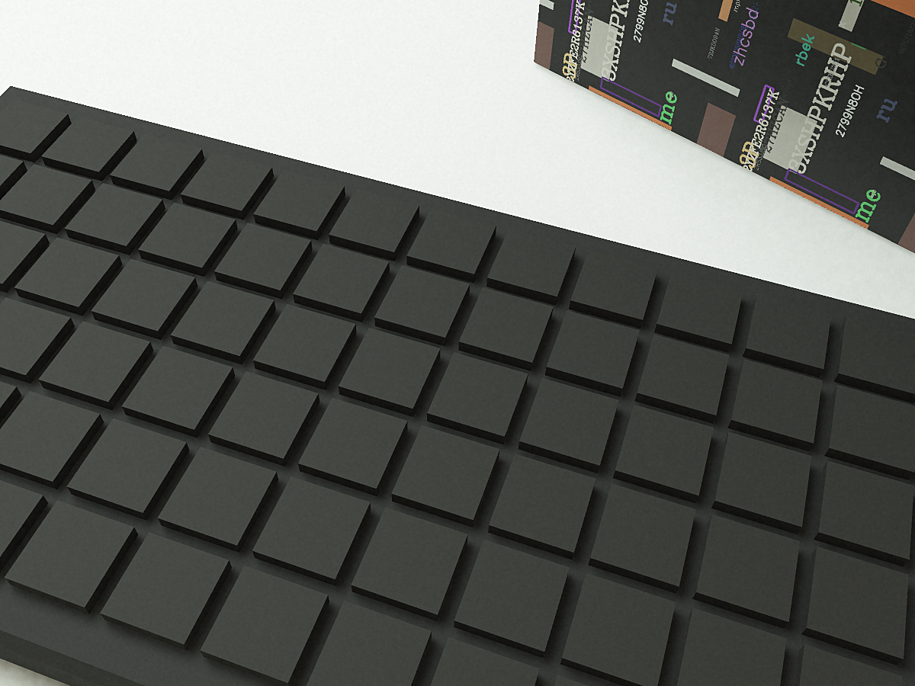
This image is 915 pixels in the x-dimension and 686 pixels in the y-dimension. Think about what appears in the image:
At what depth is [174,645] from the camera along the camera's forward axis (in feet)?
0.527

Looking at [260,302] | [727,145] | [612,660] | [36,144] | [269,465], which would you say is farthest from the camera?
[727,145]

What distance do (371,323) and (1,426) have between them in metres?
0.076

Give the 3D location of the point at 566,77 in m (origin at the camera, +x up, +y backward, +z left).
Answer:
(0.078, -0.279, -0.032)

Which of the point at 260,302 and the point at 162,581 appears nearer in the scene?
the point at 162,581

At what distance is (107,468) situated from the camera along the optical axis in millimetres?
178

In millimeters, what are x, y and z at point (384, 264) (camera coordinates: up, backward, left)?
(17, -211, 16)

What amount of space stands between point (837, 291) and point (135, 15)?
0.222m

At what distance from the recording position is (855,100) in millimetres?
224

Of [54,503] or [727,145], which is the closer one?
[54,503]

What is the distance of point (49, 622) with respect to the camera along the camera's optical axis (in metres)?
0.163

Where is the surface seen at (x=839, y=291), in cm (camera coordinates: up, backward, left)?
(1.3, -23.2, -9.3)

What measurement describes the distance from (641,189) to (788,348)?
0.233 feet

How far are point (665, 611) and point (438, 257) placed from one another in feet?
0.300

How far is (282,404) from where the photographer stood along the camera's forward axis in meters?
0.188

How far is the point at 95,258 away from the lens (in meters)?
0.211

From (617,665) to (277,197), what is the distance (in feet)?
0.425

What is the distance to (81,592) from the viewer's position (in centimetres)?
16.3

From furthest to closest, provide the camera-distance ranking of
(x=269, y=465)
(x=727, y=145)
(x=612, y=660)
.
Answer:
1. (x=727, y=145)
2. (x=269, y=465)
3. (x=612, y=660)

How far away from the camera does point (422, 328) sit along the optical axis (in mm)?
200

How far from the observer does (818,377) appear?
0.198 m

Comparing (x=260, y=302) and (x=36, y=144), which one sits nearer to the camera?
(x=260, y=302)

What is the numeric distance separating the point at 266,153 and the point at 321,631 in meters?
0.125
